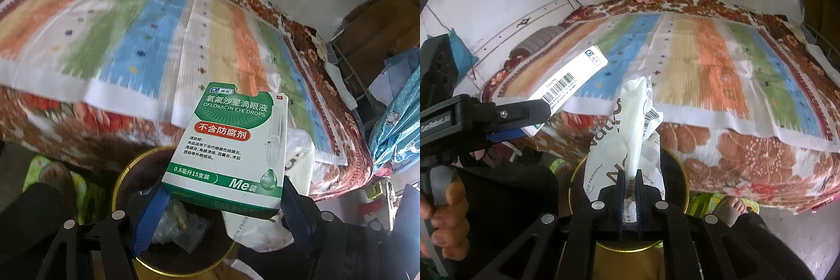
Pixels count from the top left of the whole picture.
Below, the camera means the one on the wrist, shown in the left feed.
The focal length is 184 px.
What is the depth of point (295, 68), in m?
0.809
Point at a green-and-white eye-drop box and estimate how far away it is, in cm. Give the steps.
Pixel: (228, 151)
Opposite edges: (180, 139), (285, 159)
Size in pixels = sqrt((285 - 180)^2 + (159 - 139)^2) = 107 px
Physical size ≈ 6.9 cm
Distance = focal length * physical size / size in pixels = 184 * 6.9 / 107 = 11.9 cm
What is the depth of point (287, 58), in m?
0.825
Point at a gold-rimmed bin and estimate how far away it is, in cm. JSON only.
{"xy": [123, 177], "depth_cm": 26.8}
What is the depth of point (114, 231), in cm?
6.0
